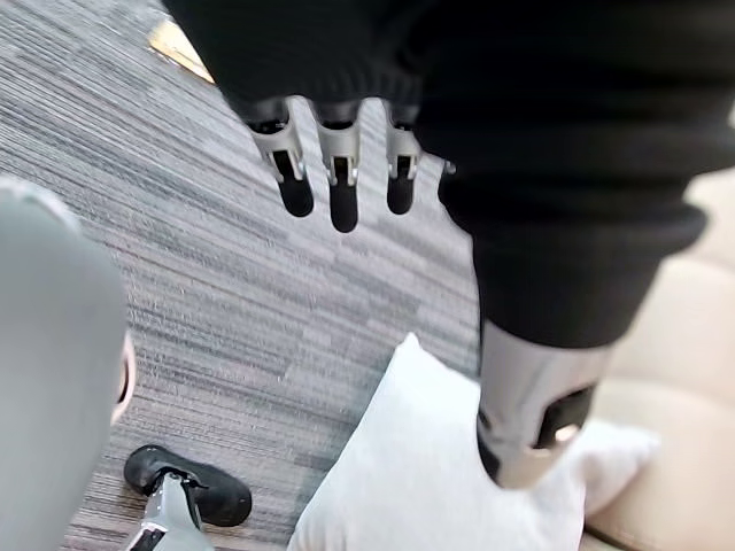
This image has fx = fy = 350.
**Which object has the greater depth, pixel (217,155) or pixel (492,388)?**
Pixel (217,155)

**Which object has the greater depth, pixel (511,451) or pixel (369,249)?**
Pixel (369,249)

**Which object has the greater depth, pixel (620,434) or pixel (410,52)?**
Pixel (620,434)

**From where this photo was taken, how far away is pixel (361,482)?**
About 51.4 cm

